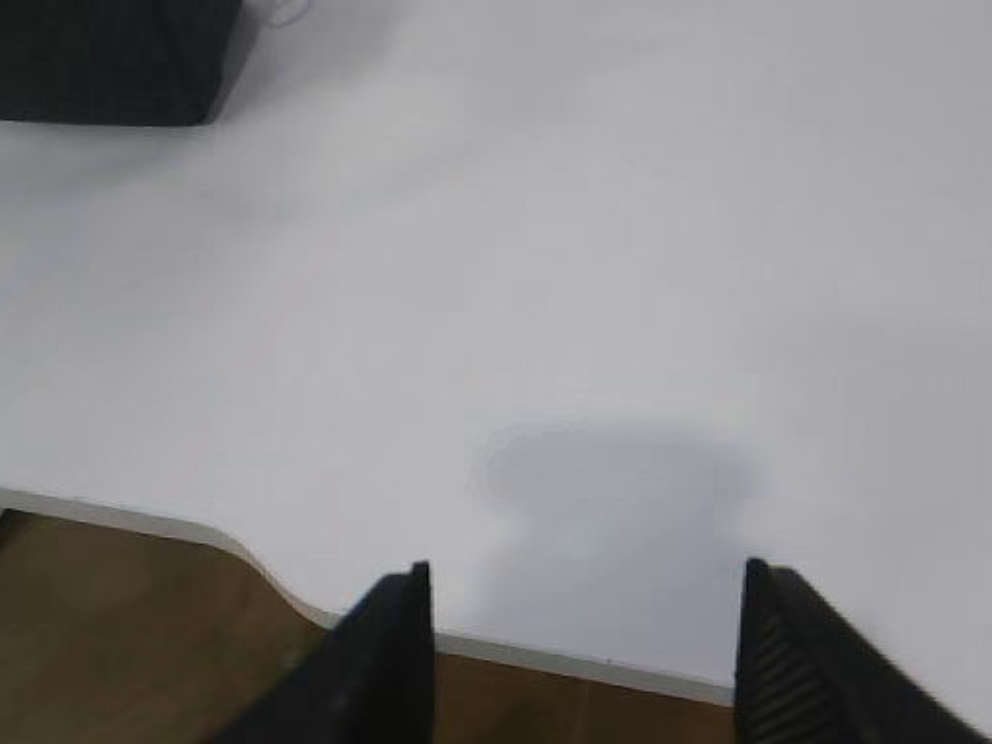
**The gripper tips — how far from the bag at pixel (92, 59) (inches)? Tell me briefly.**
The bag at pixel (92, 59) lies roughly 17.6 inches from the fingertips.

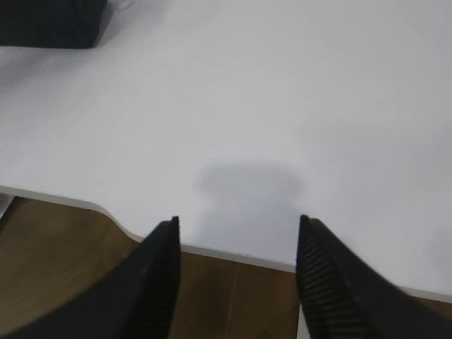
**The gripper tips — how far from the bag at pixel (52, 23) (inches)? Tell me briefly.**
The bag at pixel (52, 23) lies roughly 17.6 inches from the fingertips.

